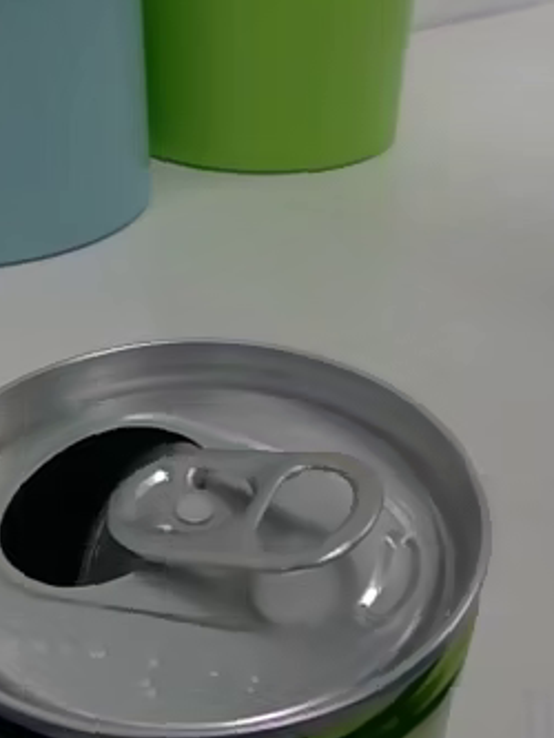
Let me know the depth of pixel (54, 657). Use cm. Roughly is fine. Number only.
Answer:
6
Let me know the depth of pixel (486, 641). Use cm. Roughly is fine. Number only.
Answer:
19
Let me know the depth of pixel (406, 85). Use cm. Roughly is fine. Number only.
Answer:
57
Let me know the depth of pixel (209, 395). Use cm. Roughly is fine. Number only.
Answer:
9
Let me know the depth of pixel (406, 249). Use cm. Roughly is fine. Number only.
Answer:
37
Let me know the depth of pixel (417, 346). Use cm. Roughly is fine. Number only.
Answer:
31
